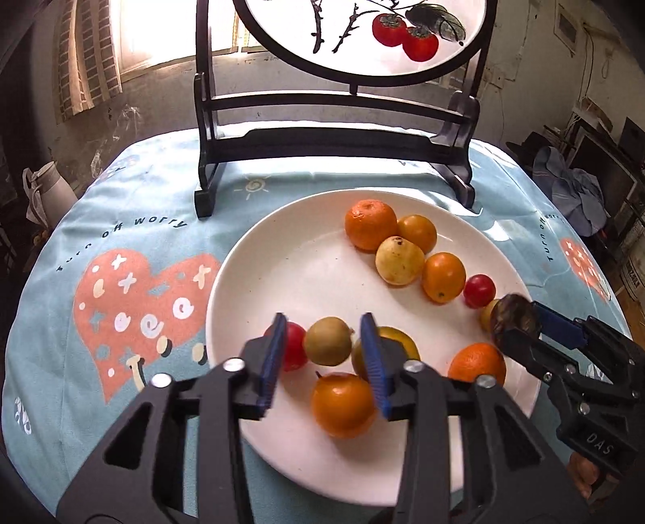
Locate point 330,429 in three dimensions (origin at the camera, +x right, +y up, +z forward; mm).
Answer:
(4, -90, 105)

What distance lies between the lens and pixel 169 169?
0.300 metres

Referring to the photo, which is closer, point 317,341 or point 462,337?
point 317,341

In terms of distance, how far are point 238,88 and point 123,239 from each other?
760mm

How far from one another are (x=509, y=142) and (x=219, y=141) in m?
1.314

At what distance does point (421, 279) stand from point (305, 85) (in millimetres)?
837

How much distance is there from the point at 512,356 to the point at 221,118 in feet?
3.259

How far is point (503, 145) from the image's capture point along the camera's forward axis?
0.918m

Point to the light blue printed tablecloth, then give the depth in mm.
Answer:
(132, 282), 167 mm

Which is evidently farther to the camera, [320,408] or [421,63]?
[421,63]

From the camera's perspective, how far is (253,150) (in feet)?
0.894

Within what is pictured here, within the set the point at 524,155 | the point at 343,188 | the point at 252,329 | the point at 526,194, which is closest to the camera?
the point at 252,329

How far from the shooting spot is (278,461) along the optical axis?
8.5 centimetres

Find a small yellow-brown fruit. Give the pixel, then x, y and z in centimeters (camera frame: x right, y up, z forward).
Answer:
(327, 341), at (0.2, -3.9, 10.8)

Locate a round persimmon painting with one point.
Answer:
(356, 40)

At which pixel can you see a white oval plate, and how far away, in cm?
(306, 265), 20.3 cm

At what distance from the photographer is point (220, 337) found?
13.2cm

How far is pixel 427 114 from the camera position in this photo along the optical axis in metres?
0.267

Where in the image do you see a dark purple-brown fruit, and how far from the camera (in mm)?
(513, 319), 114 mm

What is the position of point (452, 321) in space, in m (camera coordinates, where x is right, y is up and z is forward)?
(0.106, -0.054, 0.177)

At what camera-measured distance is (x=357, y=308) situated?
7.18 inches

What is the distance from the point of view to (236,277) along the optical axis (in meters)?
0.166
